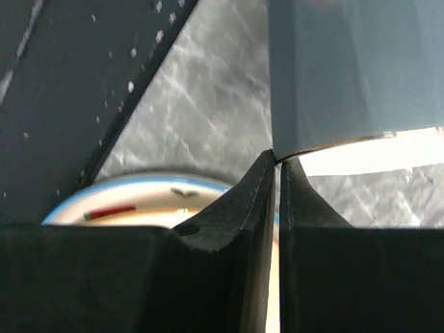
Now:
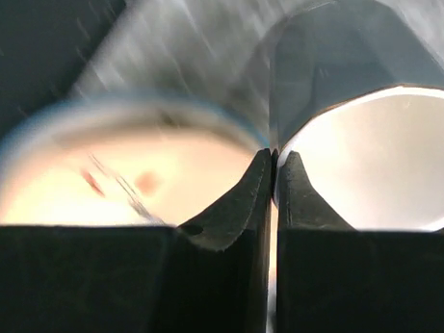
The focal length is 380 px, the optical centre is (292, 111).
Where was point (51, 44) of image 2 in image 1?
[75, 136]
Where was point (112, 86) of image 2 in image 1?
[131, 166]
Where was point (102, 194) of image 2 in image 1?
hidden
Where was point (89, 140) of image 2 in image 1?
[110, 220]
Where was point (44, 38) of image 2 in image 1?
[69, 131]
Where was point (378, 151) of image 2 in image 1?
hidden
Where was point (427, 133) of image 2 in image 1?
hidden
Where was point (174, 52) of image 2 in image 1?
[184, 135]
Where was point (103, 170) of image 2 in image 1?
hidden
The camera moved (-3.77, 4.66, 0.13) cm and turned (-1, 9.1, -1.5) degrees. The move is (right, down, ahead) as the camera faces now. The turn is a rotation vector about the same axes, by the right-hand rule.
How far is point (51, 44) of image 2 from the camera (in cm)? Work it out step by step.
Same point in image 1: (75, 136)
Lens distortion: small
Without the rotation = (75, 136) rotated by (1, -9.1, 1.5) degrees = (-14, 125)
Parallax in y = 125 − 44 = 81 px
Pixels from centre = 125 − 111 = 14 px
Depth = (focal length × move down − pixels from centre × move ahead) / parallax = (380 × 4.66 − 14 × 0.13) / 81 = (1770.8 − 1.82) / 81 = 1768.98 / 81 = 21.8 cm
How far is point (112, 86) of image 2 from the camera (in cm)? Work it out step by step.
Same point in image 1: (131, 166)
Lens distortion: small
Without the rotation = (131, 166) rotated by (1, -9.1, 1.5) degrees = (53, 158)
Parallax in y = 158 − 86 = 72 px
Pixels from centre = 158 − 111 = 47 px
Depth = (focal length × move down − pixels from centre × move ahead) / parallax = (380 × 4.66 − 47 × 0.13) / 72 = (1770.8 − 6.11) / 72 = 1764.69 / 72 = 24.5 cm
